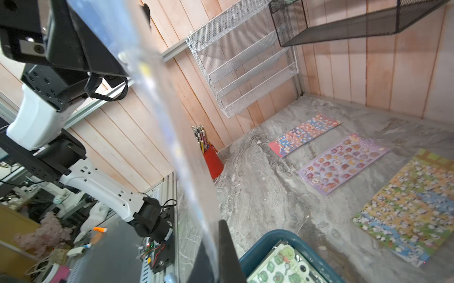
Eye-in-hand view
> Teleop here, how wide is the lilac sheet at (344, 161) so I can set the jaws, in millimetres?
95 mm
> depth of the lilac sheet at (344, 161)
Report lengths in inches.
16 in
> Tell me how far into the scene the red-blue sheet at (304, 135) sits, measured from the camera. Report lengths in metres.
0.55 m
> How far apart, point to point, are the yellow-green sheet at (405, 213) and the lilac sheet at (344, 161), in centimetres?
14 cm
